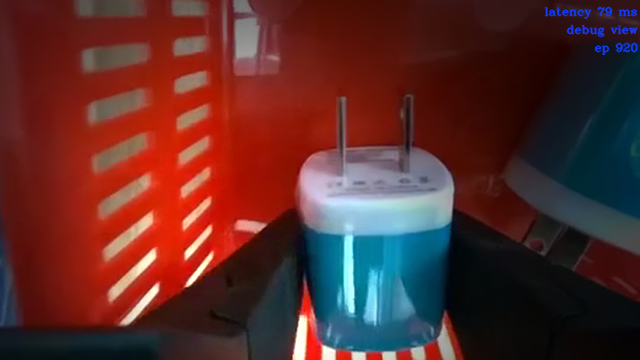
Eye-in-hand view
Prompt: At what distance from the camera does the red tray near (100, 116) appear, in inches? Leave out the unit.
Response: 2.7

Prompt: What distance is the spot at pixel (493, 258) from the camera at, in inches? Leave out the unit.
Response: 3.1

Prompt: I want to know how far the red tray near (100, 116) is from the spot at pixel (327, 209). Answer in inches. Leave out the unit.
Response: 1.7

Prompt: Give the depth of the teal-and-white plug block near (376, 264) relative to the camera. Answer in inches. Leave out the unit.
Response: 3.6

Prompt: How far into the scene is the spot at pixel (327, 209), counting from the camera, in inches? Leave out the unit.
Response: 3.5

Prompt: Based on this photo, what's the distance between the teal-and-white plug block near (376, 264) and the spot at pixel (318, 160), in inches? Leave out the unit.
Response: 1.0

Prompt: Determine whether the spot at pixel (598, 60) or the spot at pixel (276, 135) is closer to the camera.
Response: spot at pixel (598, 60)

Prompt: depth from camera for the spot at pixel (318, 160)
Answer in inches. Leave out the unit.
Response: 4.0

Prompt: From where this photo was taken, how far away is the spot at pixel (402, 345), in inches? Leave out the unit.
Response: 3.8

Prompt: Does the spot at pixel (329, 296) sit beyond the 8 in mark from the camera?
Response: No.

